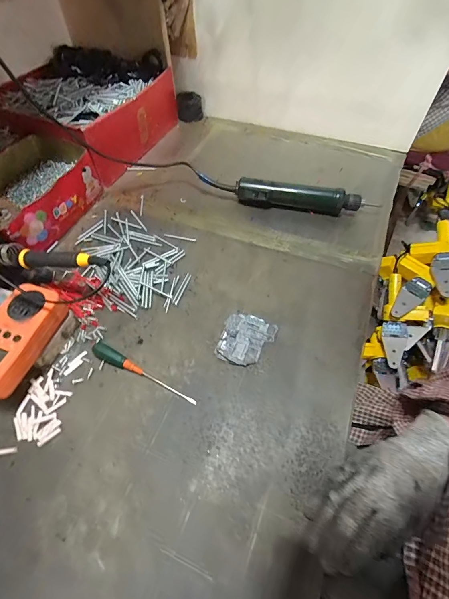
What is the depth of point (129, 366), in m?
0.372
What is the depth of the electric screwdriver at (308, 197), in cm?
54.7
